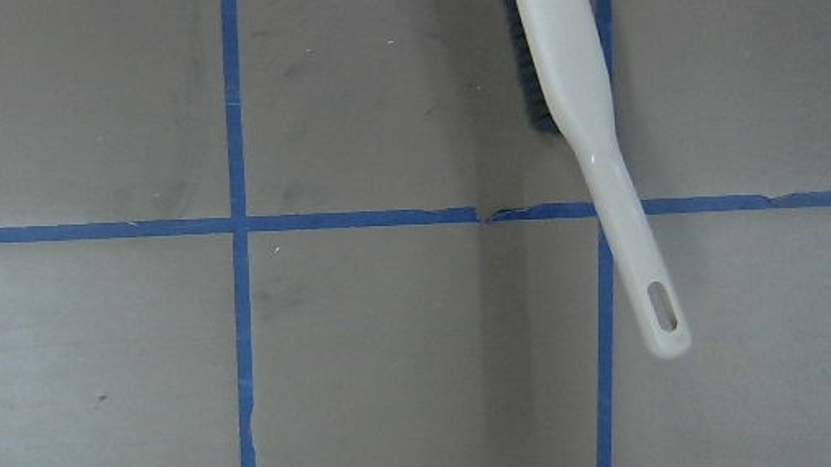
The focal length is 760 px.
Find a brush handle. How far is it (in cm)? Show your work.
Location: (636, 251)
Edges: (595, 150), (675, 356)
Span in pixels = √((675 − 595)² + (356 − 150)²) = 221 px
Physical span ≈ 12.1 cm
Distance = focal length × physical span ÷ span in pixels = 760 × 12.1 ÷ 221 = 41.6 cm
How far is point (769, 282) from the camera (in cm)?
50.2
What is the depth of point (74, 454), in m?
0.498
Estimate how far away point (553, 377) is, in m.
0.503
